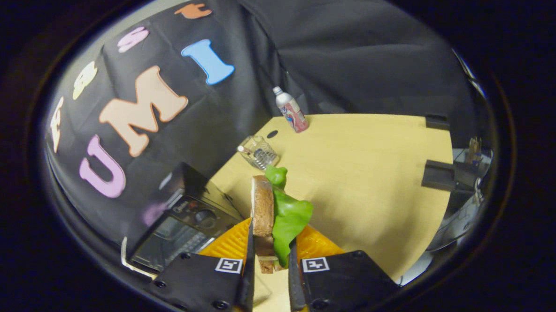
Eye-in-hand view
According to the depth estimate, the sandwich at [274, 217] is 11 centimetres from the camera.
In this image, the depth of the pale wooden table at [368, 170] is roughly 28 centimetres.
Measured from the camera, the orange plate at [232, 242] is 9 centimetres away.
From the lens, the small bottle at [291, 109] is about 50 centimetres away.
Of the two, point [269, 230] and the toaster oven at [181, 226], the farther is the toaster oven at [181, 226].
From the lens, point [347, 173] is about 31 centimetres away.
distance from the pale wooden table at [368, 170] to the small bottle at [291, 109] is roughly 34 centimetres
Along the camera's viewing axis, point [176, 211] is 18 centimetres out.
